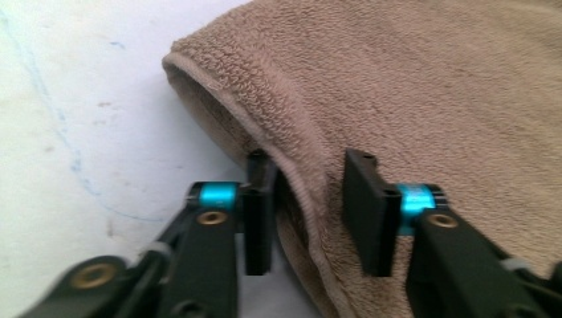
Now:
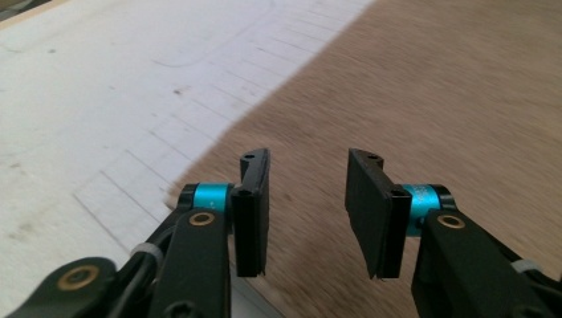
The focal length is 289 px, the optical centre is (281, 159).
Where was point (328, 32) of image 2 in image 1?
out of view
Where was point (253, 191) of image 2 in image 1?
on the gripper
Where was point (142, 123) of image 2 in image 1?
hidden
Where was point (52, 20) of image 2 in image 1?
out of view
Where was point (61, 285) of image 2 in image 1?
on the gripper
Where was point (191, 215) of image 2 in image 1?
on the gripper
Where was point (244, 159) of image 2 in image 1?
on the gripper
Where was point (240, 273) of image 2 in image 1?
on the gripper
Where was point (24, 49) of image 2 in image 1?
out of view
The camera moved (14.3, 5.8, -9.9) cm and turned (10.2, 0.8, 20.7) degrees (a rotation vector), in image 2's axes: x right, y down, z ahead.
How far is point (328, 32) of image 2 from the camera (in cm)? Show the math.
Same point in image 1: out of view, so can't triangulate
Depth by eye ≈ 26.4 cm
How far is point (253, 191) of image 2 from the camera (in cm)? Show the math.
Same point in image 1: it moves with the camera, so can't triangulate
Depth by eye ≈ 7.6 cm
